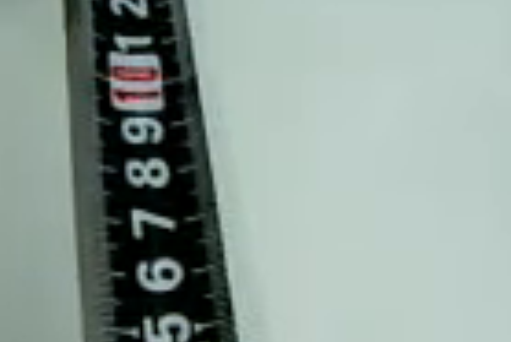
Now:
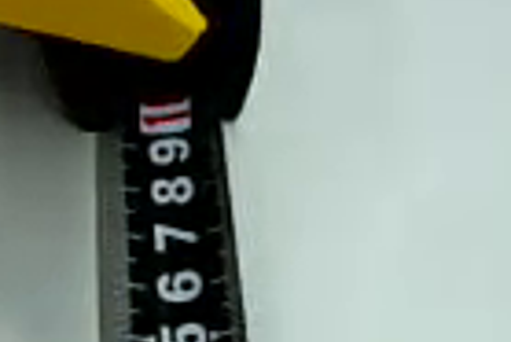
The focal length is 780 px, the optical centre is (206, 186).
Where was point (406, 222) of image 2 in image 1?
out of view
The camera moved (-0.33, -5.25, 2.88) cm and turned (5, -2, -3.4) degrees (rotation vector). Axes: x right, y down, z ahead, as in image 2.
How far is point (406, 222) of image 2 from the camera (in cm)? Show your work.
In image 1: out of view, so can't triangulate
Depth by eye: about 16.1 cm
